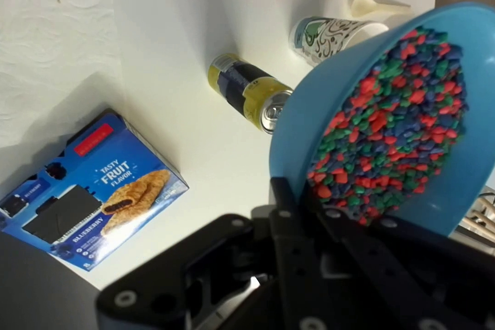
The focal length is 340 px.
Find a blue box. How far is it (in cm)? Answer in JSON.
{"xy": [80, 206], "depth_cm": 43.5}
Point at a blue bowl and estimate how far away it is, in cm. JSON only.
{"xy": [479, 30], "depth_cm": 16.4}
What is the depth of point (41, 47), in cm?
36.2
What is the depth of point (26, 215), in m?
0.41
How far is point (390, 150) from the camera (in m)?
0.20
